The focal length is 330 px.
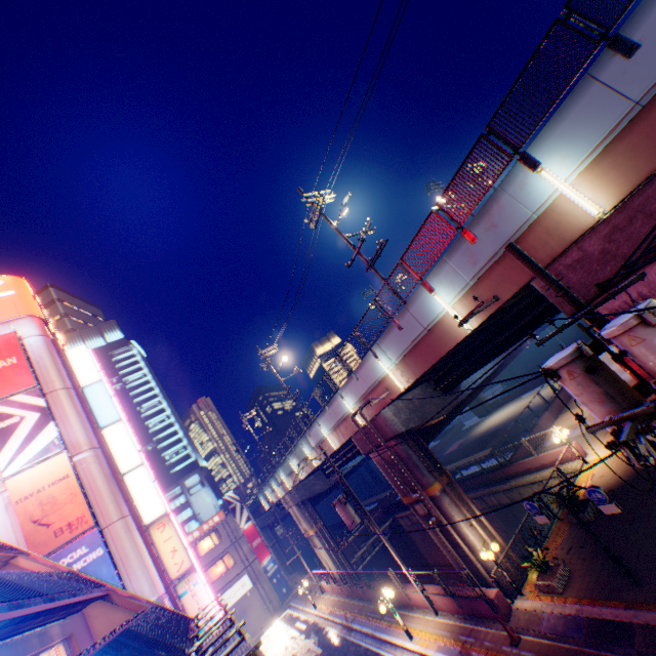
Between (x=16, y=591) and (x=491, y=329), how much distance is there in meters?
17.0

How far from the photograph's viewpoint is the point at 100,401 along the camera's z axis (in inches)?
889

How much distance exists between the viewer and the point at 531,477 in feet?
71.6

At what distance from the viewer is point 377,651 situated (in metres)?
17.7

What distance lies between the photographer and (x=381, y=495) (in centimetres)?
5159

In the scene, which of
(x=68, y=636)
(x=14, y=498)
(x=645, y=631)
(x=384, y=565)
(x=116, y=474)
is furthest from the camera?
(x=384, y=565)

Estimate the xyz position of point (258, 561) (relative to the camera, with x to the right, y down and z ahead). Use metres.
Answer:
(-8.36, 28.19, 39.66)

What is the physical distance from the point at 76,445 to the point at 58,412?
2454mm

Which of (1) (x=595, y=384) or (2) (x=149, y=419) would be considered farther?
(2) (x=149, y=419)

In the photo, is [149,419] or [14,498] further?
[149,419]

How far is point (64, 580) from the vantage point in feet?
35.4

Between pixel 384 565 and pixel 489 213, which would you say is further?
pixel 384 565

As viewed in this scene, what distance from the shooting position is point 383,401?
56.6 feet

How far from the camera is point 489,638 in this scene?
12898 mm

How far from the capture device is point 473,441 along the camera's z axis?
4088 centimetres

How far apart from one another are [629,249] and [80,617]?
21027 mm

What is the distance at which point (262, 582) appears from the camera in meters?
38.3

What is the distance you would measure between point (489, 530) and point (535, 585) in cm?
282

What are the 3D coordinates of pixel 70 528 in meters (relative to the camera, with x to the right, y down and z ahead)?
(-12.97, 10.08, 16.50)

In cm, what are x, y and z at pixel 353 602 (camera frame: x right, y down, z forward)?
(190, 2078, 2486)

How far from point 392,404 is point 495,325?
636 centimetres

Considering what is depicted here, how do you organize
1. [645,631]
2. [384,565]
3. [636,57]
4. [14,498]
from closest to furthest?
[636,57] → [645,631] → [14,498] → [384,565]

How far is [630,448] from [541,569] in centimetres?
1149
